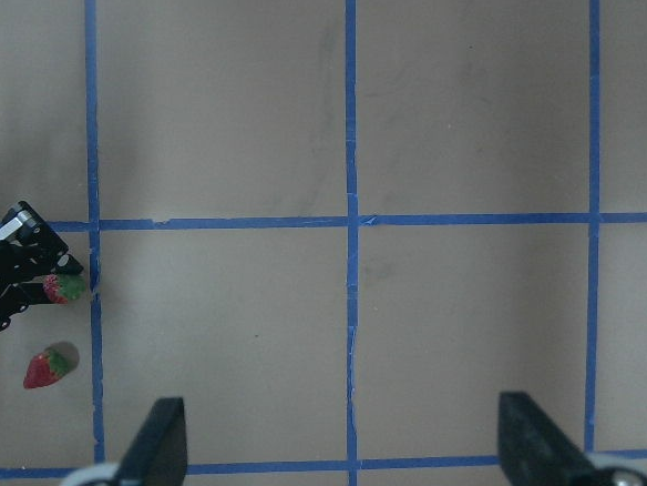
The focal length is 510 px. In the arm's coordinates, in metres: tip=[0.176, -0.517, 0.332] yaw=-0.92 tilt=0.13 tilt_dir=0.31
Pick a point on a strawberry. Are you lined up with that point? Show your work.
Strawberry: at (48, 366)
Spot straight below the gripper: (301, 289)
Offset right in the image ≈ -0.234 m
Offset up in the image ≈ -0.061 m
Image right, in the arm's axes = (cos(yaw), sin(yaw)) = (cos(-0.92), sin(-0.92)) = (0.606, -0.796)
Image up, in the arm's axes = (-sin(yaw), cos(yaw)) = (0.796, 0.606)
Move = offset right * image right + offset up * image up = -0.234 * (0.606, -0.796) + (-0.061) * (0.796, 0.606) = (-0.190, 0.149) m
New position = tip + move = (0.176, -0.517) + (-0.190, 0.149) = (-0.014, -0.368) m
Length of the move = sqrt((-0.190)^2 + 0.149^2) = 0.241 m
Lined up (within 0.02 m)? 0.241 >= 0.02, so no
